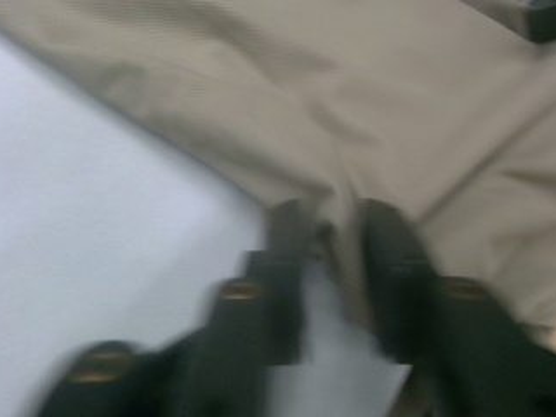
The point at column 183, row 115 lies at roughly 0.134 metres from the camera.
The point at column 443, row 341 lies at roughly 0.059 metres from the camera.
The point at column 280, row 70 lies at roughly 0.149 metres from the camera.
The point at column 155, row 80 lies at roughly 0.140 metres from the camera.
The point at column 365, row 70 lies at roughly 0.153 metres from the camera.
The point at column 468, row 264 lies at roughly 0.119 metres from the camera.
The point at column 546, row 54 appears at a camera distance of 0.161 metres.
The straight-line distance between the point at column 280, row 70 and the point at column 365, row 70 is 0.035 metres.
